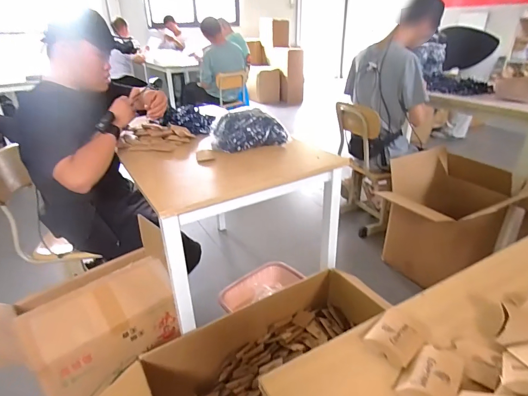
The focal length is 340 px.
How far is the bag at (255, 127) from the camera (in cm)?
116.2
